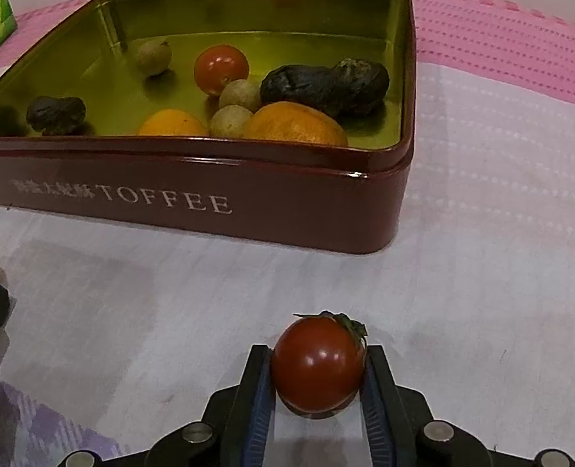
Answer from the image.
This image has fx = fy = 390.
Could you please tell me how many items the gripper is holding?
Just one.
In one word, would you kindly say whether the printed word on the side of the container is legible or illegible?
Legible
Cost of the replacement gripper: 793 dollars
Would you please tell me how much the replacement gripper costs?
The replacement gripper costs 793 dollars.
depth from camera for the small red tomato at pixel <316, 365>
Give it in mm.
About 99 mm from the camera.
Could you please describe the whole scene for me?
A black gripper is holding a small, round red tomato with a green top above a white surface. Behind it is a brown container with a golden-yellow interior and lettering on its side, holding an assortment of red, orange, pale green and dark items. Pink material is visible in the background.
